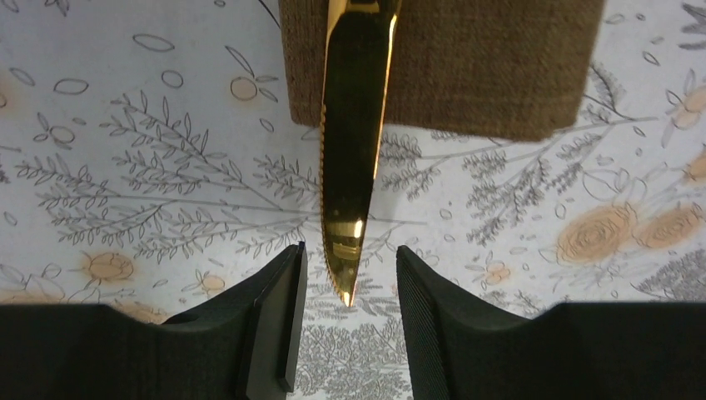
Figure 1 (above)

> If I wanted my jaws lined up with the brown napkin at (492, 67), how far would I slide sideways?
The side offset from the fingertips to the brown napkin at (492, 67) works out to 3.7 cm to the right.
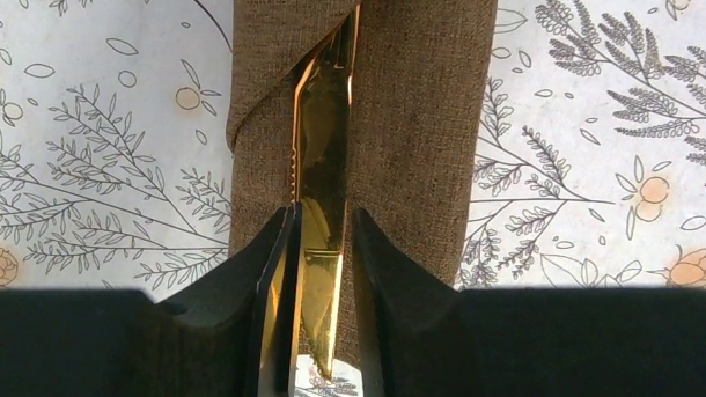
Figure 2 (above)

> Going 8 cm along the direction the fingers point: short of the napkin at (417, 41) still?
Nope
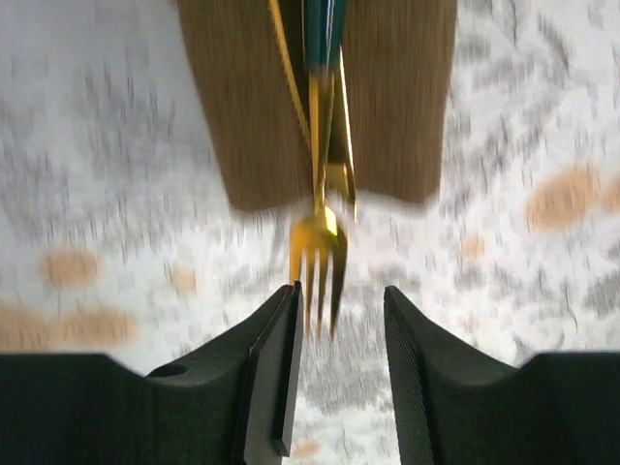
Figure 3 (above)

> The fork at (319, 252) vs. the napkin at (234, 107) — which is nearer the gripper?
The jaws are nearer to one of the fork at (319, 252) and the napkin at (234, 107), namely the fork.
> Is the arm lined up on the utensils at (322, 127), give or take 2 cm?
Nope
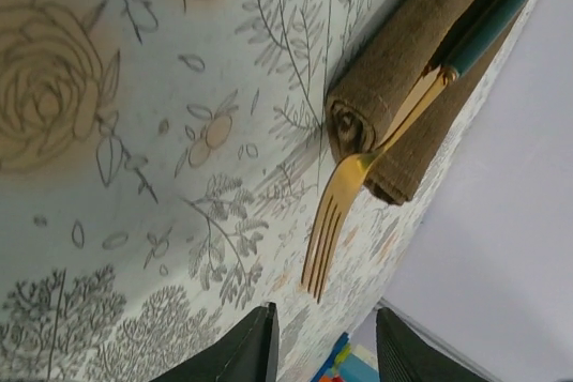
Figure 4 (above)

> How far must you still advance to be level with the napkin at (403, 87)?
The approach-axis offset between the TCP and the napkin at (403, 87) is 6.3 cm.
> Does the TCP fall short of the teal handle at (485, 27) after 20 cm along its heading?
Nope
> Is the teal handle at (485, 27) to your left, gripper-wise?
Nope
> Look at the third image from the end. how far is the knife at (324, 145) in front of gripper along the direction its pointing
For the fingertips to be even with the knife at (324, 145), the arm must advance 2.8 cm.
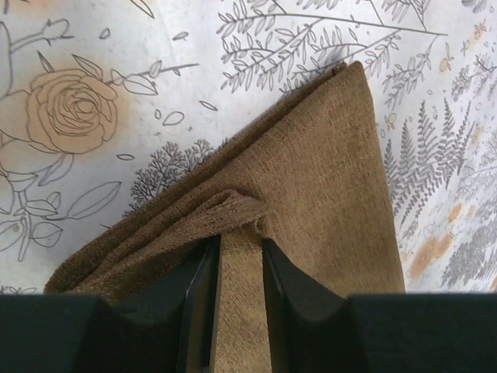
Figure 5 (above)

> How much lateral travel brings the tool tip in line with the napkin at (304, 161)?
The off-center distance of the napkin at (304, 161) from the gripper centerline is 3.0 cm to the right.
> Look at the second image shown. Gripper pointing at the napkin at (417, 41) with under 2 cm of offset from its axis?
Nope
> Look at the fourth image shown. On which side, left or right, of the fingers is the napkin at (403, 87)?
To bring the tool in line with the napkin at (403, 87), nudge it right.
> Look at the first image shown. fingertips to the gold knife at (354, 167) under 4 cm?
Nope
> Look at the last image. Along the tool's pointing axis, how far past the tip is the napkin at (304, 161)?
Moving straight along its axis, the tool tip reaches the level of the napkin at (304, 161) after 3.5 cm.
